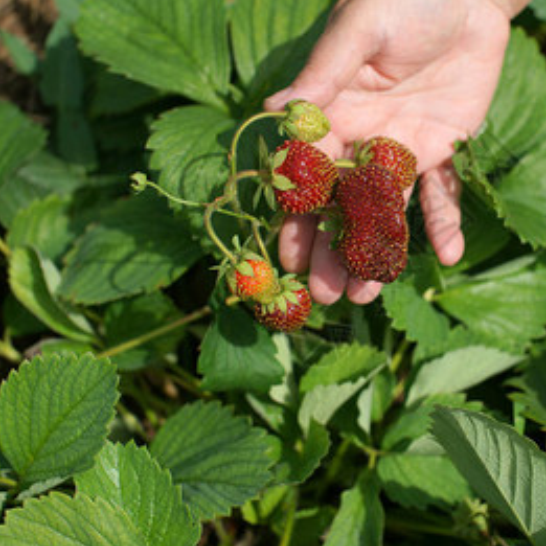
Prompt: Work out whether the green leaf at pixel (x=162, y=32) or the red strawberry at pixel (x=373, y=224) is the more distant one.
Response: The green leaf

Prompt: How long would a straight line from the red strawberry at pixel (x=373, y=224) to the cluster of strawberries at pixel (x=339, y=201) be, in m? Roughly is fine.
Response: 0.02 m

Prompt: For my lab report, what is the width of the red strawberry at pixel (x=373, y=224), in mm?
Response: 28 mm

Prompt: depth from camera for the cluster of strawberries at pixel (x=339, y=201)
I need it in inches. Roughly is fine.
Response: 21 in

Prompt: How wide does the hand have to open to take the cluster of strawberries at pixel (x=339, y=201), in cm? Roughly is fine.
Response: 9 cm

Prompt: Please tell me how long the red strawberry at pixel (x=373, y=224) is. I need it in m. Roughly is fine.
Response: 0.05 m

